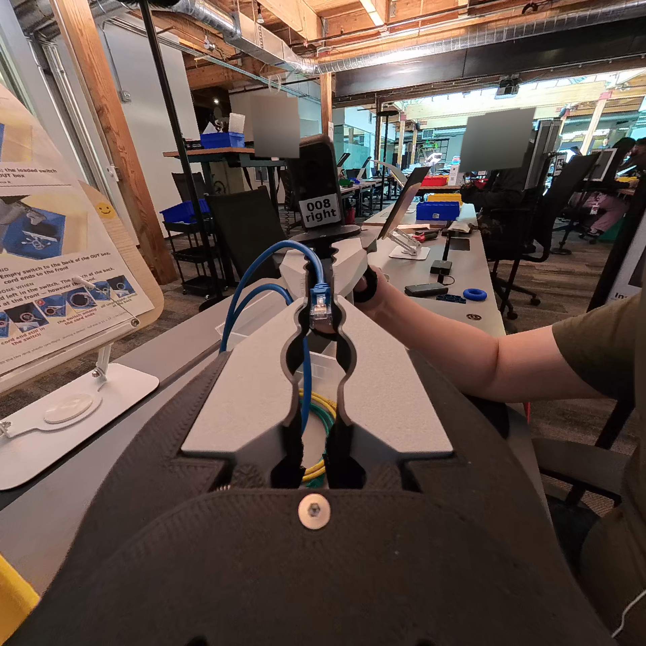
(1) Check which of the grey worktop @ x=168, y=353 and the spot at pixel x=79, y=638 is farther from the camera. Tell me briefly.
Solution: The grey worktop @ x=168, y=353 sits farther back.
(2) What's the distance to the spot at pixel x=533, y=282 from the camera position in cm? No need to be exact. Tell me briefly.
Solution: About 265cm.
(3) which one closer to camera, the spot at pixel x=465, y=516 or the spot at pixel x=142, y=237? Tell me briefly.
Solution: The spot at pixel x=465, y=516.
